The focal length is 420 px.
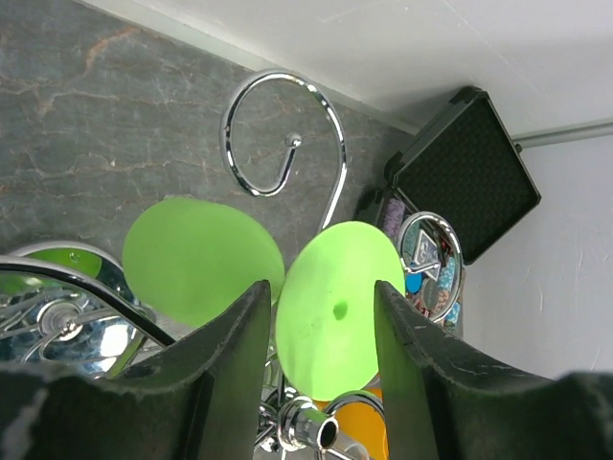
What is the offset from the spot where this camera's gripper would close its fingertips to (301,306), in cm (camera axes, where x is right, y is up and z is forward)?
(-0.8, -1.0, 1.1)

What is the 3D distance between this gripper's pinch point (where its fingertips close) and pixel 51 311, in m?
0.31

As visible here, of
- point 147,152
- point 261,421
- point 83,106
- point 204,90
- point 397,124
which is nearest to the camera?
point 261,421

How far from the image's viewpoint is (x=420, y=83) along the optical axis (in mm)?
658

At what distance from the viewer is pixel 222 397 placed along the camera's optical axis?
0.07 m

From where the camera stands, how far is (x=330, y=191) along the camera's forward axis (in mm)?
652

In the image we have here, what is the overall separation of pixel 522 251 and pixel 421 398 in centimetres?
96.9

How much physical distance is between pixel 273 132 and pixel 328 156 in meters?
0.11

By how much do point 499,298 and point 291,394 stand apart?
35.81 inches

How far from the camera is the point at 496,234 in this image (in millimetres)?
838

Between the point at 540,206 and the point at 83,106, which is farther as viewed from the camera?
the point at 540,206

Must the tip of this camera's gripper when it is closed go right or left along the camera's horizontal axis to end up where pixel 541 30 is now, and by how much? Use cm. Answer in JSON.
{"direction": "right", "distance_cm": 28.5}

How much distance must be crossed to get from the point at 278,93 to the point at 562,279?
2.328 feet

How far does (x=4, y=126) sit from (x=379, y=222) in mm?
477

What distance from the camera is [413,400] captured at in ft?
0.25

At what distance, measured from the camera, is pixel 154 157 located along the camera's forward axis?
457mm

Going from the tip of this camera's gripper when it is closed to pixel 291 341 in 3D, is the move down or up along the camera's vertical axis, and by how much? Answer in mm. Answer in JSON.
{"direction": "down", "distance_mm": 23}

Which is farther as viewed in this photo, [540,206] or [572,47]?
[540,206]

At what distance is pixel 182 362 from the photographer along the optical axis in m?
0.07

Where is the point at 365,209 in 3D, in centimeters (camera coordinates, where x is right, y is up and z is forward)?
(9.8, 3.4, 67.8)

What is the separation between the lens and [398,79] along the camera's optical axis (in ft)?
2.12

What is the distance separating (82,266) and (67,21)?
0.23 m

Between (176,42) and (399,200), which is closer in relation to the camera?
(176,42)

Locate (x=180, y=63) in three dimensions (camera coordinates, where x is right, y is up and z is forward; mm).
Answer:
(-144, 191, 482)

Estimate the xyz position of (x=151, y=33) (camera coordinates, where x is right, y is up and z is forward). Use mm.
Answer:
(-168, 215, 459)

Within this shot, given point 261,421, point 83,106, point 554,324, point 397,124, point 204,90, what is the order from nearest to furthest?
point 261,421, point 83,106, point 204,90, point 397,124, point 554,324

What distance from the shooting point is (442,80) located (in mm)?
645
